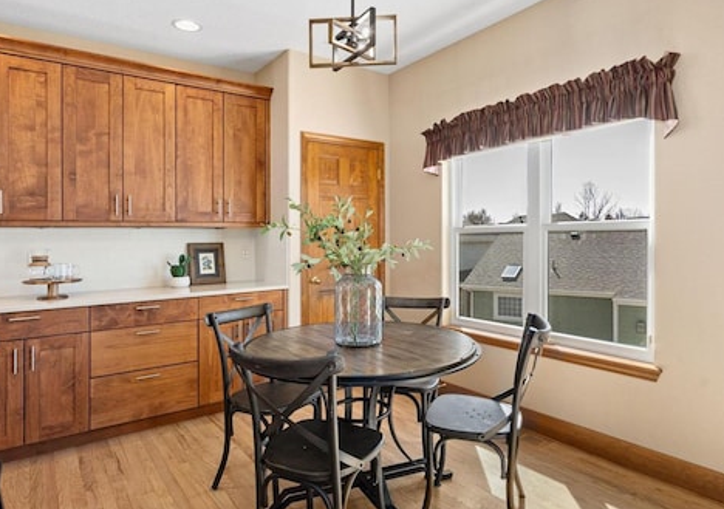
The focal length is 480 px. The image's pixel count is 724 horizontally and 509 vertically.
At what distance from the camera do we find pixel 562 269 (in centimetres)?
312

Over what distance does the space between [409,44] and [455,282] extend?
1937mm

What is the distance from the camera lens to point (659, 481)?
96.0 inches

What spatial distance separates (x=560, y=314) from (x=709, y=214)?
1.08 metres

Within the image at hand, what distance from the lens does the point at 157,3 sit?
10.3ft

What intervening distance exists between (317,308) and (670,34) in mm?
3002

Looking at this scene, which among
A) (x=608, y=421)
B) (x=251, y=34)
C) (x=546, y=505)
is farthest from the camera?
(x=251, y=34)

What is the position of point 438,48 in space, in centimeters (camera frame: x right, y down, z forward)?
(62, -165, 388)

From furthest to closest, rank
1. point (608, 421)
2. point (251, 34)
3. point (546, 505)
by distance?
point (251, 34), point (608, 421), point (546, 505)

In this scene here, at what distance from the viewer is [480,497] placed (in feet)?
7.70

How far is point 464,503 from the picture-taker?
90.3 inches

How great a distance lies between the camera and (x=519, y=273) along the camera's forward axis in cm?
339

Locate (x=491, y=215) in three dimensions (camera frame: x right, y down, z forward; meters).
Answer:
(0.99, -0.29, 3.63)

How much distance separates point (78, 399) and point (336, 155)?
2621 millimetres

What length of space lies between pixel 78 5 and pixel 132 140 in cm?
88

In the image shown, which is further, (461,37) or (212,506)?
(461,37)

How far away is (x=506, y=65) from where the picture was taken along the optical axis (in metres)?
3.32

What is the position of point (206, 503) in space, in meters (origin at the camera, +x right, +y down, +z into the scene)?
(-0.76, 1.22, 2.35)

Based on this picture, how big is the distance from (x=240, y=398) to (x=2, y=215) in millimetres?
2037

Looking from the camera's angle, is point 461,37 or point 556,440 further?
point 461,37

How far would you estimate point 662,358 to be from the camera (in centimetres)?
248

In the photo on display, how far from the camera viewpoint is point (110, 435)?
3.21m
